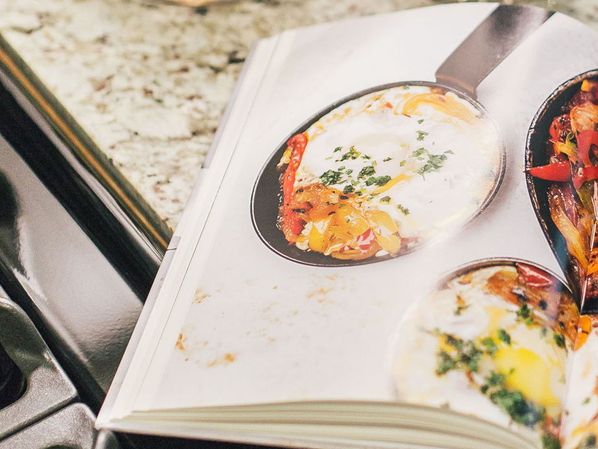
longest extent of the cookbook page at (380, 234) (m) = 0.273
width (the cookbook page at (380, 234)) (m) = 0.188
